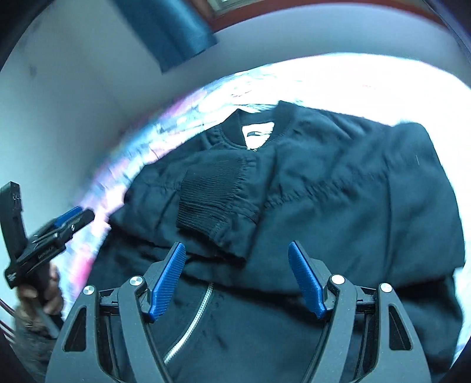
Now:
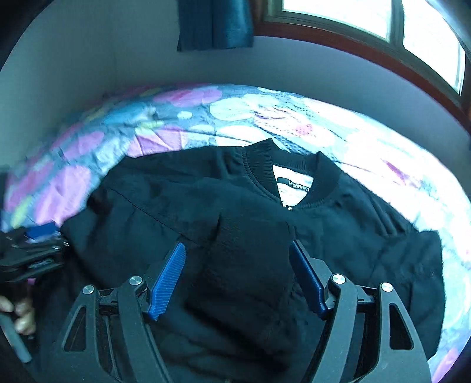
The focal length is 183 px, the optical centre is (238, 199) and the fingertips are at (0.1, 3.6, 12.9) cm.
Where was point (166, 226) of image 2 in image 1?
[168, 188]
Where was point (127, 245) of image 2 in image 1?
[144, 209]
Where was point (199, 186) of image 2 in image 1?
[188, 159]
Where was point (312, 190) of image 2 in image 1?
[273, 130]
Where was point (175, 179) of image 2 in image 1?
[174, 162]
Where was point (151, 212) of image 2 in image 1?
[159, 183]
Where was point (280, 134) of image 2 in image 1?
[251, 102]
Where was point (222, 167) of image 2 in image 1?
[206, 143]
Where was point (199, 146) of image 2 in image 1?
[193, 137]
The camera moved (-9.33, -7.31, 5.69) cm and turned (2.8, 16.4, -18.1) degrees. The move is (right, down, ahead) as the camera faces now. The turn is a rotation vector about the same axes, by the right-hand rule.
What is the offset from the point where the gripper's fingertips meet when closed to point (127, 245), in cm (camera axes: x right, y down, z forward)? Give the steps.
Match in image 1: (144, 209)
Lens distortion: too large to triangulate
Depth ≈ 13.6 cm
Right of the camera ≈ -9.8 cm
Down from the camera ≈ 4.1 cm
Offset = (right, down, depth) - fingertips = (-9.8, 4.1, 13.6) - (0.1, 3.6, 12.9) = (-9.9, 0.5, 0.7) cm
Would the fingertips close on that exact spot? no
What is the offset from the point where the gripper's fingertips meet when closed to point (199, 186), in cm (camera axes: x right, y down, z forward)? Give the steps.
Match in image 1: (188, 159)
Lens distortion: small
Corrected for the turn = (188, 159) rotated by (-2.8, -16.4, 18.1) degrees = (143, 140)
Disparity in x = 143 - 199 = -56 px
Pixels from centre = 143 - 238 = -95 px
Depth = (focal length · move right - pixels from centre · move ahead) / disparity = (183 · (-9.33) - (-95) · 5.69) / (-56) = (-1707.39 - (-540.55)) / (-56) = -1166.84 / (-56) = 20.8 cm
Right of the camera = (x - centre x) · depth / focal length = (199 - 238) · 20.8 / 183 = -4.4 cm
Down from the camera = (y - centre y) · depth / focal length = (186 - 199) · 20.8 / 183 = -1.5 cm
Offset = (right, down, depth) - fingertips = (-4.4, -1.5, 20.8) - (0.1, 3.6, 12.9) = (-4.5, -5.1, 7.9) cm
Would the fingertips close on that exact spot? no
